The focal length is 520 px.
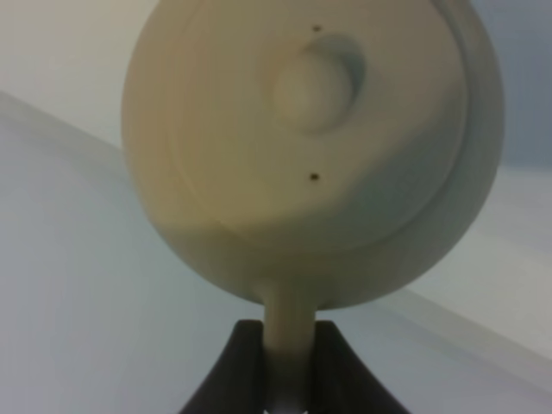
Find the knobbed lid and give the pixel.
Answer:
(312, 86)

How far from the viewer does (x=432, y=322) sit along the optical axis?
40.3cm

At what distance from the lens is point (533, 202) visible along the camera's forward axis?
0.839ft

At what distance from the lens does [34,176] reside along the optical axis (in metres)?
0.430

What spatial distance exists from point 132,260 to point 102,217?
0.142ft

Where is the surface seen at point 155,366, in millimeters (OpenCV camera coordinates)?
(-96, 130, 425)

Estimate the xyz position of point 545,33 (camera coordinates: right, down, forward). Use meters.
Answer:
(0.092, -0.058, 0.181)

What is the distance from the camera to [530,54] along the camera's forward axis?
0.191m

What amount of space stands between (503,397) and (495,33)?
315 mm

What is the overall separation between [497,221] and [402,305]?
147mm

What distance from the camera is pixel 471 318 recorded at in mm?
377

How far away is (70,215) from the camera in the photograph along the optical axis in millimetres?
431

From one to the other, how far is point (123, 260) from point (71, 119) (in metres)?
0.121

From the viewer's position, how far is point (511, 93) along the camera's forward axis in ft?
0.684

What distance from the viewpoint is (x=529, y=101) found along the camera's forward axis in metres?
0.207
